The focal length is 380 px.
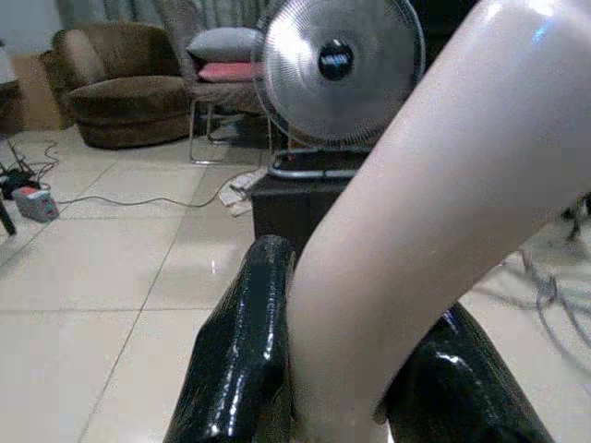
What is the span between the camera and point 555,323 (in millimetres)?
907

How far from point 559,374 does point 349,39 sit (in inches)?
35.11

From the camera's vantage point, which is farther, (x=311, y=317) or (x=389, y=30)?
(x=389, y=30)

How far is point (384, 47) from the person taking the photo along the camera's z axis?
0.902m

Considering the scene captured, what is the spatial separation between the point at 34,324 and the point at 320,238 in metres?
1.101

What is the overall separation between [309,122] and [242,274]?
930 mm

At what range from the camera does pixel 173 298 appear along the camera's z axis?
98.9 cm

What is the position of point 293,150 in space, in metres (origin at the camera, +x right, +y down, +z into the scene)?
(-0.004, -0.201, 1.124)

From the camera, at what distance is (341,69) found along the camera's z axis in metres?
0.910

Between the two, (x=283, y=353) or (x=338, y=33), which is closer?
(x=283, y=353)

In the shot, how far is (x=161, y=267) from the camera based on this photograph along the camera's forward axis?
43.12 inches

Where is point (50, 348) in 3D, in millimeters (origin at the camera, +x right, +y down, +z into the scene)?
(-567, 304, 865)

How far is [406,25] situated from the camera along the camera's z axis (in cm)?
88.0

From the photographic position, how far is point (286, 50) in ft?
3.031

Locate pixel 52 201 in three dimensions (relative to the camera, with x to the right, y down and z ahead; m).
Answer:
(-0.863, -0.057, 1.327)

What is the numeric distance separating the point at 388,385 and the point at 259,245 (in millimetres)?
39

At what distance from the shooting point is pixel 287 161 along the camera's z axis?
3.481ft

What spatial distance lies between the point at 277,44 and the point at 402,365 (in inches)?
38.48

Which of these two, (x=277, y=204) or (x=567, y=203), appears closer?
(x=567, y=203)

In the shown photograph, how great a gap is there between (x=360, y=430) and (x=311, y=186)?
2.926 feet

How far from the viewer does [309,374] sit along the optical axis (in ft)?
0.205
